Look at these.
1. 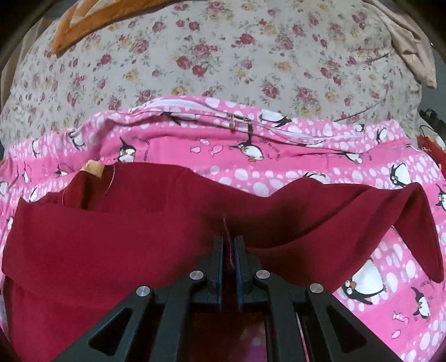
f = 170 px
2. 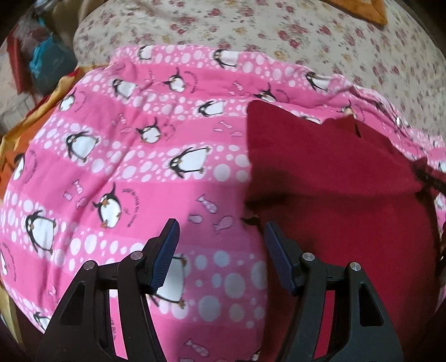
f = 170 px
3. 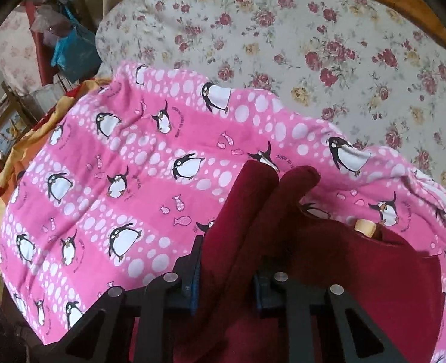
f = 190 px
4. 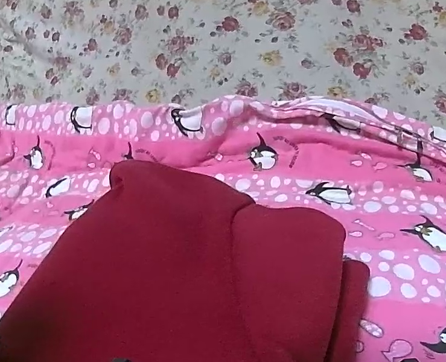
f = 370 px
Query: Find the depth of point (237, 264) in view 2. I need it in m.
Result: ~0.134 metres
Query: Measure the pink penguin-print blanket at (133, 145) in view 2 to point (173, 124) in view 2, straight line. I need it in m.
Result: ~0.074 metres
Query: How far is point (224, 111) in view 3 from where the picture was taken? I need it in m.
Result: ~0.243 metres
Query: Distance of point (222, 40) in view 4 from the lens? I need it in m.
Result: ~0.505 metres
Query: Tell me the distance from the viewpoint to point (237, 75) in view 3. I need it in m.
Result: ~0.245 metres
